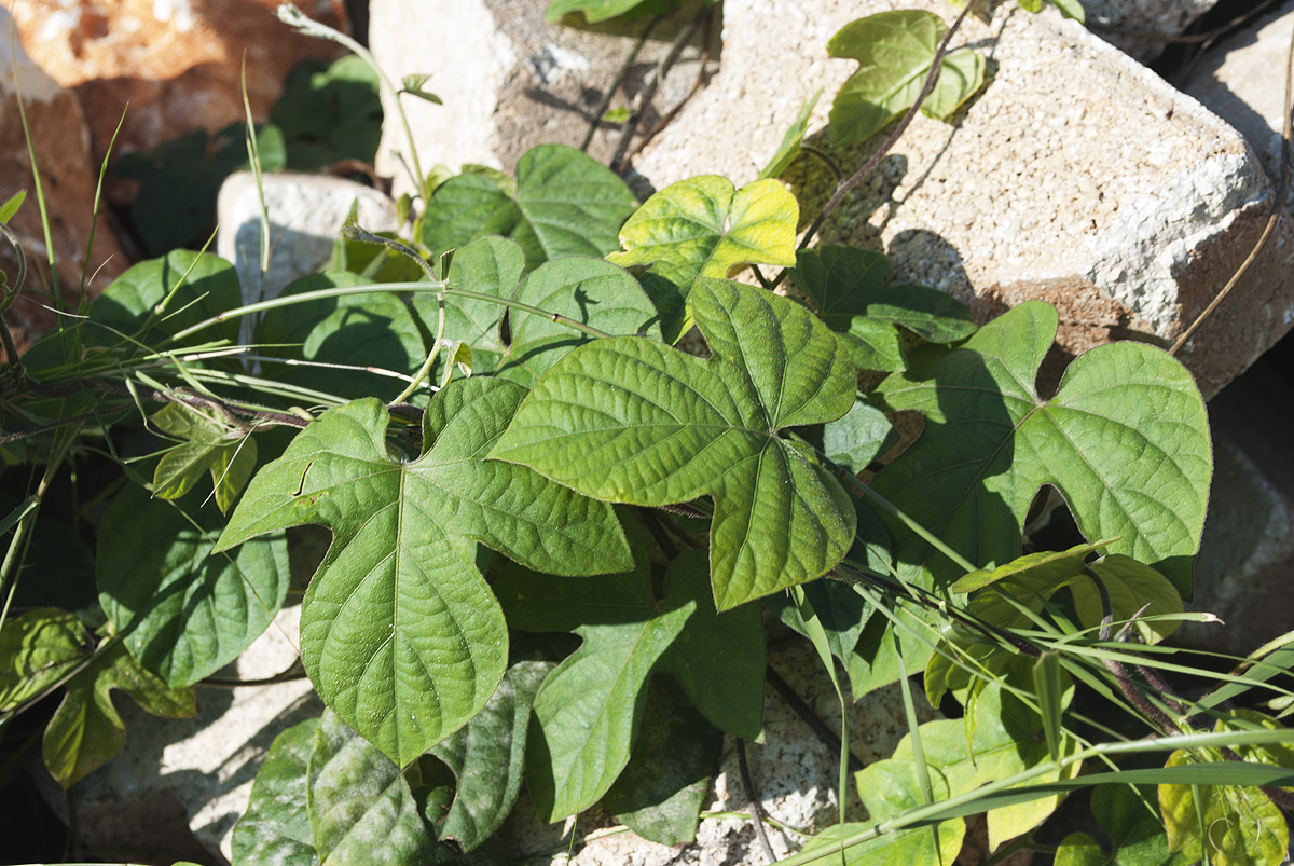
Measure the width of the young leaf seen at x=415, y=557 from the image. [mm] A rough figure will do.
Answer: 102
